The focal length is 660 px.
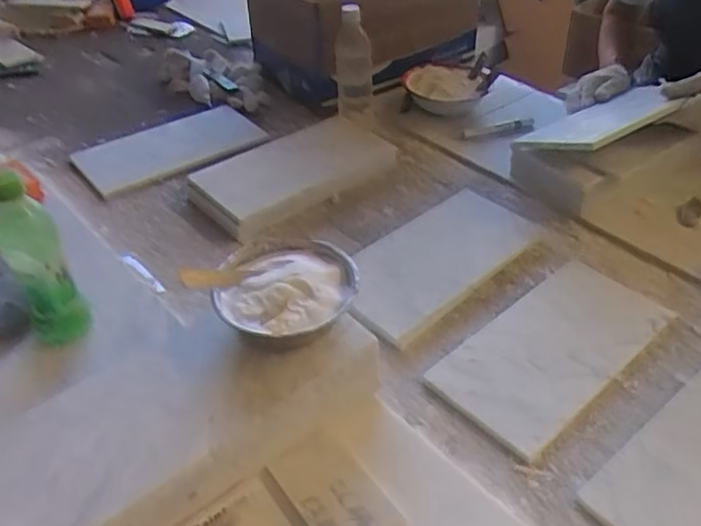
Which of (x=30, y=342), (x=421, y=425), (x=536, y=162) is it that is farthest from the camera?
(x=536, y=162)

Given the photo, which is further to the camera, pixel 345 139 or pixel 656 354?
pixel 345 139

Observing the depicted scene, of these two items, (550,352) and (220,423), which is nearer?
(220,423)

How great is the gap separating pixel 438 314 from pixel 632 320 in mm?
237

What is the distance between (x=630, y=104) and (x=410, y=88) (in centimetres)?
40.1

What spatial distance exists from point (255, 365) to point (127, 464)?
0.482 feet

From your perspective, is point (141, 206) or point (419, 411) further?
point (141, 206)

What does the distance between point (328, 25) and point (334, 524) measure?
2.798 feet

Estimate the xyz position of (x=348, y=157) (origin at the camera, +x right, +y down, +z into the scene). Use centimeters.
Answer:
(-0.3, -17.6, 110.2)

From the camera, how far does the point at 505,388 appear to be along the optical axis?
730 mm

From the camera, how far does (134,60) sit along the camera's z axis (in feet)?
4.98

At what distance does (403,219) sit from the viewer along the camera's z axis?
1003 mm

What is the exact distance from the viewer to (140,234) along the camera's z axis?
100.0 cm

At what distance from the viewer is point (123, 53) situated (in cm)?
155.4

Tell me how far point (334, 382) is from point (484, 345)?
0.20 meters

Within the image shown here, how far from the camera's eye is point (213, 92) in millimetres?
1408

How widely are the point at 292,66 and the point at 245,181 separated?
43.8 cm

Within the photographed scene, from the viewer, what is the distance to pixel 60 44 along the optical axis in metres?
1.58

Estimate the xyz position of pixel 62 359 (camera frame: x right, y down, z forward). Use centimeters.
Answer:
(-33.8, 11.4, 79.5)

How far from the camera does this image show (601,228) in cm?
93.2

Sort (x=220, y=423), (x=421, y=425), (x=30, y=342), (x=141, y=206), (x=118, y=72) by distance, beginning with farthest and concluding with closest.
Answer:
1. (x=118, y=72)
2. (x=141, y=206)
3. (x=30, y=342)
4. (x=421, y=425)
5. (x=220, y=423)

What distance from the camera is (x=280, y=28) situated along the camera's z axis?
1336mm

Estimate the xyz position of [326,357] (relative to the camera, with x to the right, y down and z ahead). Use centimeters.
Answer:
(-2.4, 9.6, 66.8)
